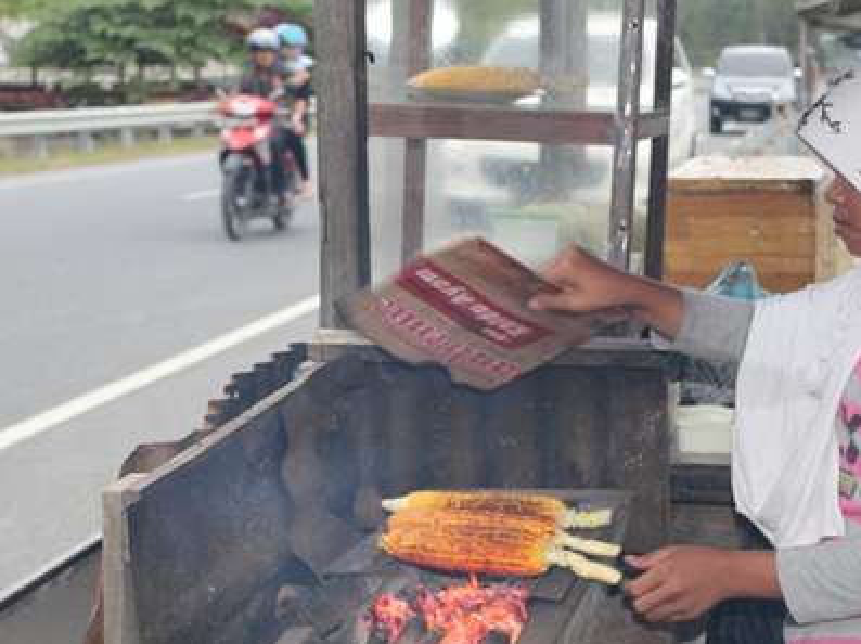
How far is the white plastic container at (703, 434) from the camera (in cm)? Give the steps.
Opposite edges: (674, 430), (732, 430)
Physical size ≈ 13.3 cm
Size in pixels = 732 − 674 = 58 px
Focal length ≈ 1730 px
Depth = focal length × physical size / size in pixels = 1730 × 13.3 / 58 = 396.7 cm
